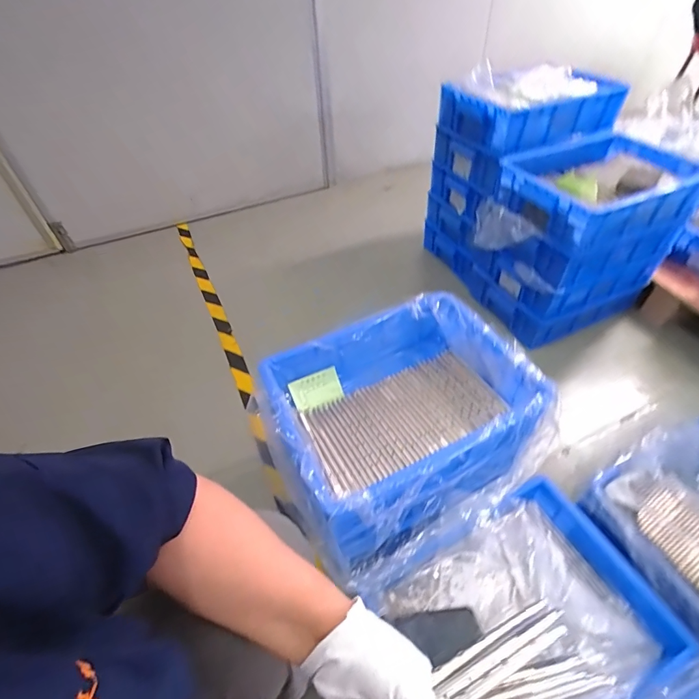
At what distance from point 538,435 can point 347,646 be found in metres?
0.487

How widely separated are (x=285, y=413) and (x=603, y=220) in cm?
80.4

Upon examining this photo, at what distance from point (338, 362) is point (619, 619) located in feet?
1.984

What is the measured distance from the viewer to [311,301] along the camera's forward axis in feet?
5.380

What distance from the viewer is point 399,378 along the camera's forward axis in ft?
2.515

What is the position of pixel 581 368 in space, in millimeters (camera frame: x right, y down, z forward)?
(641, 53, 1079)

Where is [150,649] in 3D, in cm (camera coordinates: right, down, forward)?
(-13.2, 19.9, 25.9)

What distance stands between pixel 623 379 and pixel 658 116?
93.1 cm

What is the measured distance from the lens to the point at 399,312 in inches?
30.23

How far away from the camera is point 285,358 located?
693 millimetres

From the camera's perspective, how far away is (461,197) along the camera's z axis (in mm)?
1230

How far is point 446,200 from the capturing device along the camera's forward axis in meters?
1.292

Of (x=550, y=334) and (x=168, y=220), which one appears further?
(x=168, y=220)

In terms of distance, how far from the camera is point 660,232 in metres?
0.984

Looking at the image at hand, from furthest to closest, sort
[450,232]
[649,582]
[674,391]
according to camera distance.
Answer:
[450,232] → [674,391] → [649,582]

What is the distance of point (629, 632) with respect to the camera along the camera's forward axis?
594 mm

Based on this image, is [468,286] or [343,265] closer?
[468,286]

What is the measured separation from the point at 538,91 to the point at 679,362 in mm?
866

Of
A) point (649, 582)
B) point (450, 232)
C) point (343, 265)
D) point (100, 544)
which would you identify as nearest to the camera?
point (100, 544)

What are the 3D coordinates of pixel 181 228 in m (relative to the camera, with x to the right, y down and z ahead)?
(-0.732, -0.530, 1.707)

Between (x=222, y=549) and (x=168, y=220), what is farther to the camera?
(x=168, y=220)

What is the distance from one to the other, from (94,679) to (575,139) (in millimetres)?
1395

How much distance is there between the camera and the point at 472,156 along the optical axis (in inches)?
43.32
